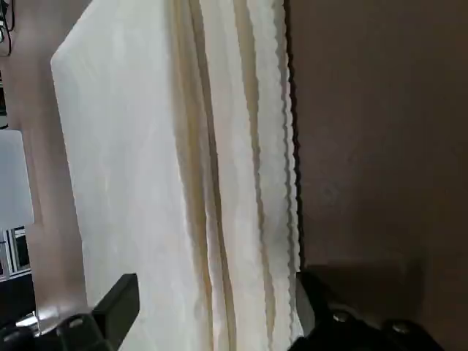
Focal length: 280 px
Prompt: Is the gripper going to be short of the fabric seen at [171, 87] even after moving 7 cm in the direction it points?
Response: No

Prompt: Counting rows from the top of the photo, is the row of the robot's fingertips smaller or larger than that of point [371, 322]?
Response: Smaller

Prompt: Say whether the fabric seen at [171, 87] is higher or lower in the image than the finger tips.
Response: Higher

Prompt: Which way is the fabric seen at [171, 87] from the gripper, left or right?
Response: Left

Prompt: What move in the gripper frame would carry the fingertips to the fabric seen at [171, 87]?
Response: Left by 3.5 cm; up by 11.0 cm; forward by 4.8 cm

